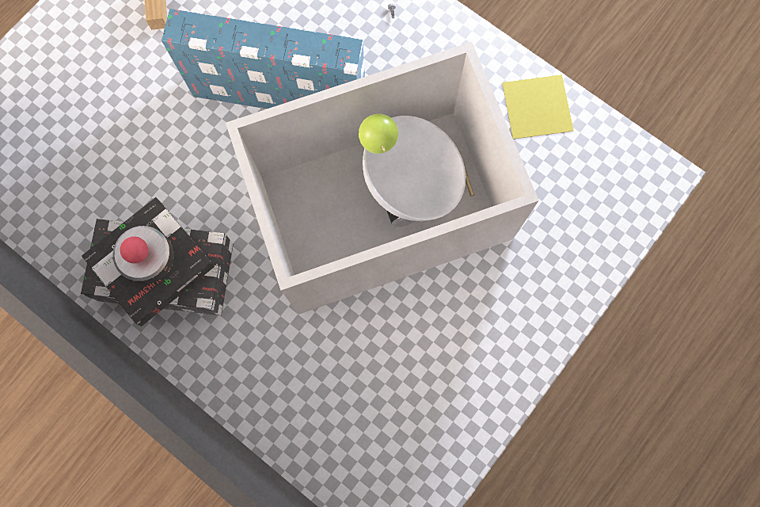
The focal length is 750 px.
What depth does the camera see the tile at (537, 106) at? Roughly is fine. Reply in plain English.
From the look of it, the tile at (537, 106) is 1.3 m from the camera.

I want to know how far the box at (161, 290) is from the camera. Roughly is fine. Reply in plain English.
The camera sees the box at (161, 290) at a depth of 1.2 m.

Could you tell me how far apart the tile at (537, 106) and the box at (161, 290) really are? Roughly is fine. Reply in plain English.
In the real scene, the tile at (537, 106) and the box at (161, 290) are separated by 0.7 m, point to point.

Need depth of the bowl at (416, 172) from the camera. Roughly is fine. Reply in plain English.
In camera coordinates, the bowl at (416, 172) has a depth of 1.2 m.

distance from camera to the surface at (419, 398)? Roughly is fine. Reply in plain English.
The distance from the camera to the surface at (419, 398) is 1.2 m.

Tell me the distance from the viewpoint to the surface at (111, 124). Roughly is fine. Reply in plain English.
The surface at (111, 124) has a depth from the camera of 1.3 m.

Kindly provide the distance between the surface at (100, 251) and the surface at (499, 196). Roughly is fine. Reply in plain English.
The segment joining the surface at (100, 251) and the surface at (499, 196) has a length of 0.6 m.

